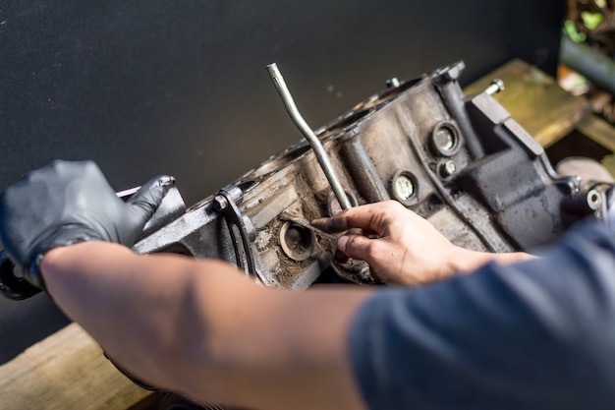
### How far does the dirty engine part at (386, 164) extend at its longest? Report lengths in cm. Format: JSON
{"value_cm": 49.4}

### How wide do my fingers need to spread to hold the metal pin at (308, 136)? Report lengths in cm. Format: JSON
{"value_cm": 0.9}

### Check the length of the metal pin at (308, 136). Report lengths in cm. Format: JSON
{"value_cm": 15.7}

### How far into the scene is the metal pin at (308, 136), counting from the camera? Report lengths in cm. Format: JSON
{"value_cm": 89.4}

